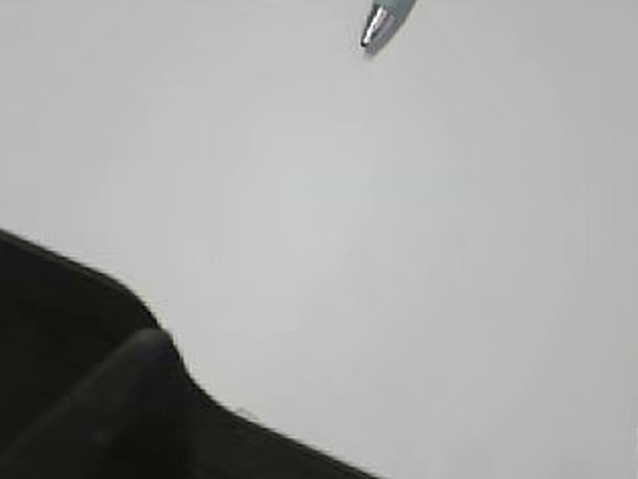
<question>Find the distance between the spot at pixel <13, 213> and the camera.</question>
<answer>0.354 m</answer>
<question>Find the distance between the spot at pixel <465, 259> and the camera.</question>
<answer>0.333 m</answer>
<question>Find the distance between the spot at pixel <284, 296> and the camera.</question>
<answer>0.334 m</answer>
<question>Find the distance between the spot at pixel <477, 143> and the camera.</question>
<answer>0.348 m</answer>
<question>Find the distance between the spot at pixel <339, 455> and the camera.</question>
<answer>0.314 m</answer>
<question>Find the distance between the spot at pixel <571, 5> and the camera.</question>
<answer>0.366 m</answer>
